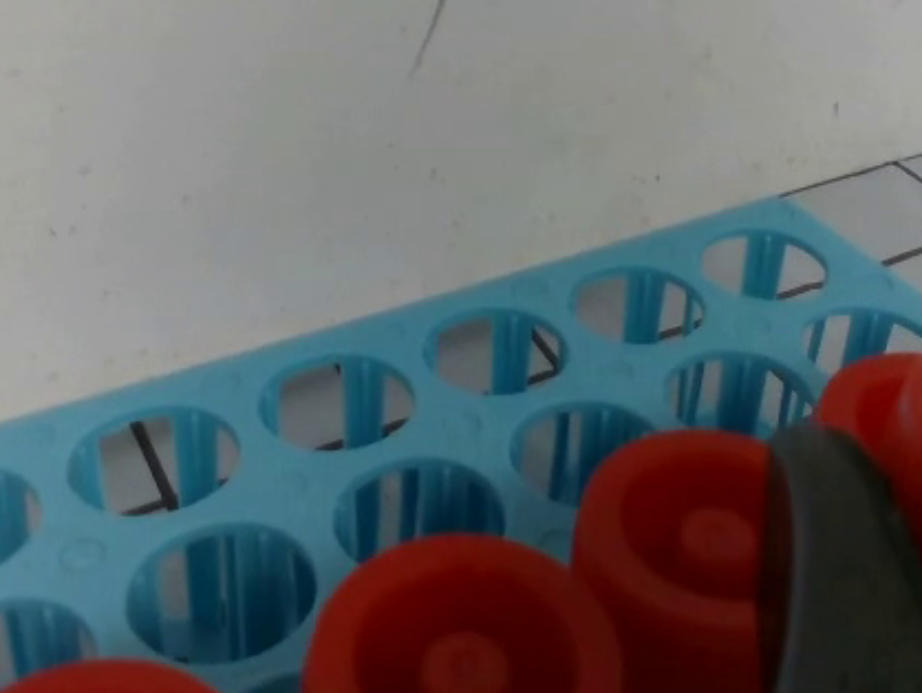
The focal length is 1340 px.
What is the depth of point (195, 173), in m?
0.31
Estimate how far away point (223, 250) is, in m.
0.33
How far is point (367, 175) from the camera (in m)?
0.34
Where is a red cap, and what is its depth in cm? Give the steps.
Pixel: (453, 616)
Edge pixels: (318, 619), (607, 619)
Size in pixels = 607 − 318 = 289 px
Real size ≈ 2.6 cm
Distance from the camera = focal length × real size ÷ size in pixels = 1340 × 2.6 ÷ 289 = 12.1 cm
